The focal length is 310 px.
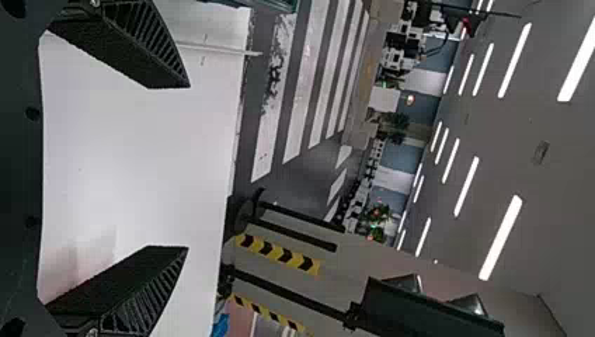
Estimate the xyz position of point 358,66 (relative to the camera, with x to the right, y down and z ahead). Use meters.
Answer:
(1.224, -2.021, 6.111)

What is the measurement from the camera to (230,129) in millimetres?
671

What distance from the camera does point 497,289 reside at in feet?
8.88

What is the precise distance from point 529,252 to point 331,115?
10.454 feet

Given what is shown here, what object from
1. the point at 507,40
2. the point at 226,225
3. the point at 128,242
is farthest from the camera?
the point at 507,40

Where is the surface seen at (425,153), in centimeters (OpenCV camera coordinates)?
(563.7, -58.8, 1335.3)

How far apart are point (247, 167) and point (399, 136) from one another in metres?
13.11

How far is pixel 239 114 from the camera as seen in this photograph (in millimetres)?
2212

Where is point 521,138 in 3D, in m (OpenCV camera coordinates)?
(3.050, -0.393, 4.113)

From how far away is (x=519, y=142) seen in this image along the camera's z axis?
4.14 metres

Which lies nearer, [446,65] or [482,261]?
[482,261]

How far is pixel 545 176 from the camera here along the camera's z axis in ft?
10.63

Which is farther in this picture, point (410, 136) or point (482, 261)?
point (410, 136)

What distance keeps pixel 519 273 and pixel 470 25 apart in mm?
4359

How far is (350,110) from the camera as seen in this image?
656.3 centimetres

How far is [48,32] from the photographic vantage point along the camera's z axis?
29.6cm

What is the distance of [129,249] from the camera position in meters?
0.48

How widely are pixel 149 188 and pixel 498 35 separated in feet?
28.16

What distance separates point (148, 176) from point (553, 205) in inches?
145.01

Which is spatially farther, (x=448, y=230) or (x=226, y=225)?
(x=448, y=230)

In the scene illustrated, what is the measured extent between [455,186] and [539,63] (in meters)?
3.25

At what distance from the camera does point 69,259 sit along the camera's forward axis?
1.264 feet

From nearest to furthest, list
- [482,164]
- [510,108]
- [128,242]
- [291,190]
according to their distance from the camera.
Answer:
[128,242], [291,190], [510,108], [482,164]
